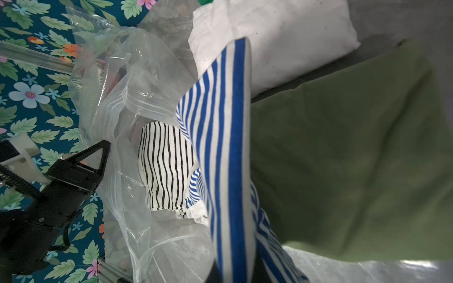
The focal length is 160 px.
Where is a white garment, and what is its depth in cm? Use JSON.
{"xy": [301, 33], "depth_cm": 19.4}
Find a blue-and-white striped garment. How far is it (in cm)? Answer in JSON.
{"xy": [213, 109], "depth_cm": 7.5}
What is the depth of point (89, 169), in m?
0.301
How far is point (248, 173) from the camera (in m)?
0.067
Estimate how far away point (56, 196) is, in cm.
25.7
